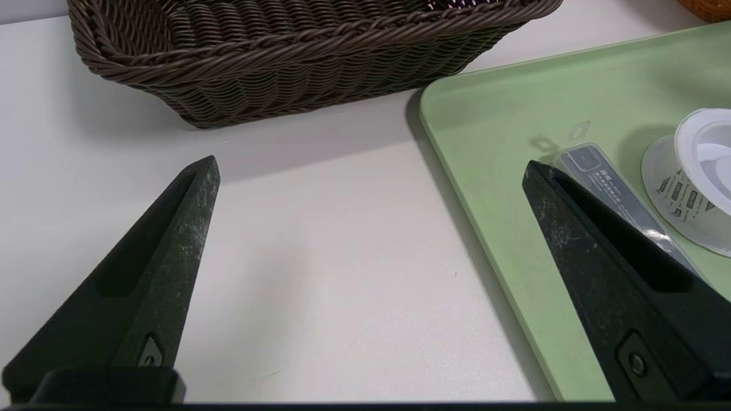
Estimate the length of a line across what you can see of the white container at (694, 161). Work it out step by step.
Physical span ≈ 9.4 cm
Opposite edges: (694, 112), (694, 242)
Span in the image = 242 − 112 = 130 px
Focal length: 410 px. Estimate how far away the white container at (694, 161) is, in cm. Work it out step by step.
Depth = focal length × physical span / span in the image = 410 × 9.4 / 130 = 29.6 cm
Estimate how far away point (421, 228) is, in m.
0.281
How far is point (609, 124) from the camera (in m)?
0.331
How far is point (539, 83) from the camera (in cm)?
34.9
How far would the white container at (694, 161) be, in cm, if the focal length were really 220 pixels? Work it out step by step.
Depth = focal length × physical span / span in the image = 220 × 9.4 / 130 = 15.9 cm
